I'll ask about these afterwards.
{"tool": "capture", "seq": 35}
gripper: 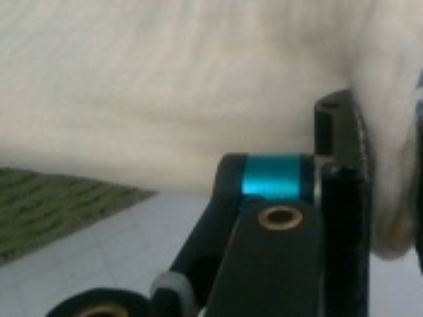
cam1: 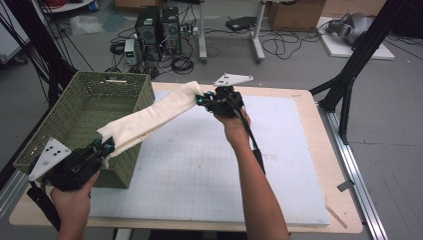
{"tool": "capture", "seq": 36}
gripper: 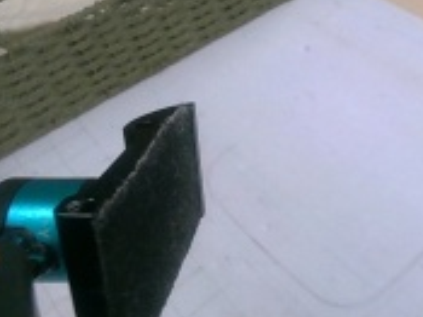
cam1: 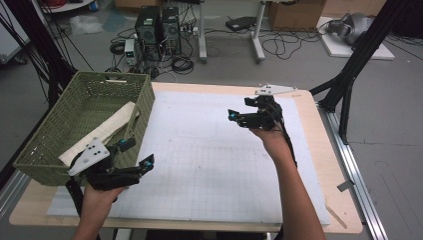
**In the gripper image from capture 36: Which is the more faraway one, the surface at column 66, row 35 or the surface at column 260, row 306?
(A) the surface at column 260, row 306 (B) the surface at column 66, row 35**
(B) the surface at column 66, row 35

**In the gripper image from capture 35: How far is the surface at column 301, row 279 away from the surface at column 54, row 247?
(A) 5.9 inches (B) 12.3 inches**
(B) 12.3 inches

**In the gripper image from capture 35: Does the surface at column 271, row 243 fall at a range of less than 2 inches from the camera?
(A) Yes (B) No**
(B) No

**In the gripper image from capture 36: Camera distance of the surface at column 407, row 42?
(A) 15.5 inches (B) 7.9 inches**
(A) 15.5 inches

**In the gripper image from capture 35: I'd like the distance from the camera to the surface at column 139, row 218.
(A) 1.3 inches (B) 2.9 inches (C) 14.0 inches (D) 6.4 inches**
(C) 14.0 inches

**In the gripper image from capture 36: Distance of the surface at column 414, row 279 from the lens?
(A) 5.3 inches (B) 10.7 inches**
(B) 10.7 inches

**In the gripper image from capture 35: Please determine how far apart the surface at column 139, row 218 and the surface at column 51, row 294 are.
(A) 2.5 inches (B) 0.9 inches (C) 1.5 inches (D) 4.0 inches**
(A) 2.5 inches

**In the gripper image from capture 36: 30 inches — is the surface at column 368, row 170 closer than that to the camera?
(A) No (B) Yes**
(B) Yes

